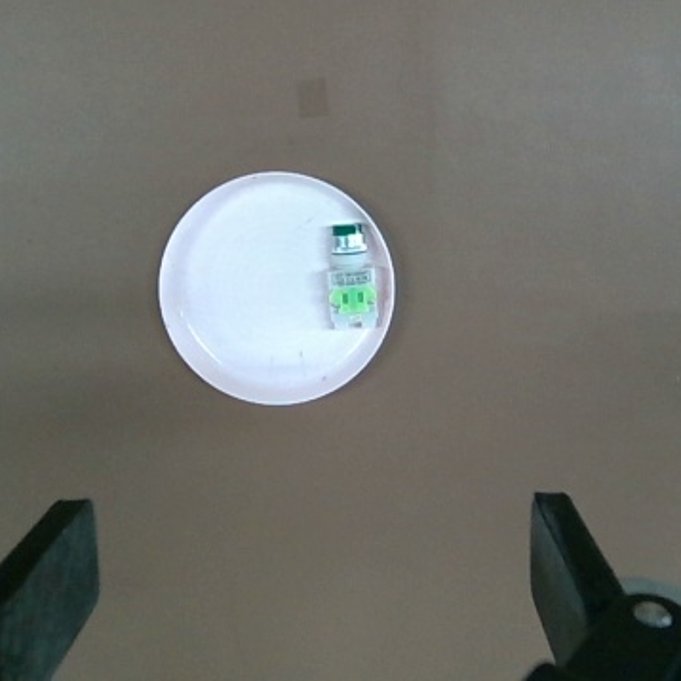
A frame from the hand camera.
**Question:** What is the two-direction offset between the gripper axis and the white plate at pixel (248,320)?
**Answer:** The gripper should go 8.5 cm to the left and 4.6 cm down.

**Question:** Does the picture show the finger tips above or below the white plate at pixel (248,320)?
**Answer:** In the picture, the finger tips are below the white plate at pixel (248,320).

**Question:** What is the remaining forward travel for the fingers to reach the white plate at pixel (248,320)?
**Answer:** Something like 42.7 cm.

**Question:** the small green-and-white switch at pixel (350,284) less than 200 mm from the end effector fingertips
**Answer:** Nope

